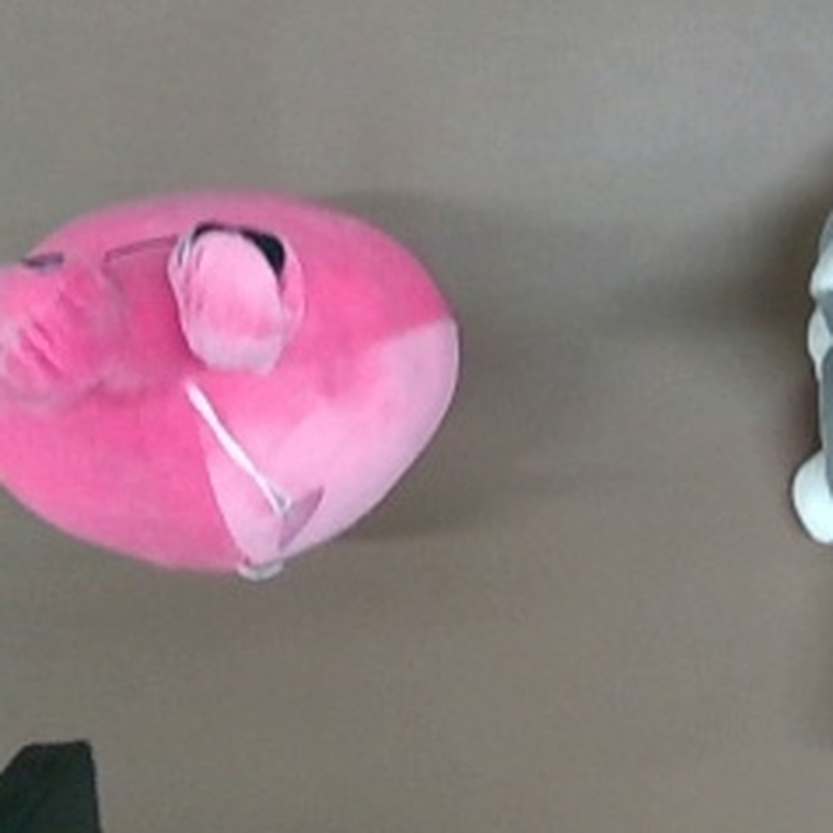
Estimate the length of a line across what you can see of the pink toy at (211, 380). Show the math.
True size ≈ 14.5 cm
Edge pixels: (192, 570), (230, 194)
Size in pixels = √((230 − 192)² + (570 − 194)²) = 378 px
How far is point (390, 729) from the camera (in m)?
0.63
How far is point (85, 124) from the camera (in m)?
0.61
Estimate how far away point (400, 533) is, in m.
0.62
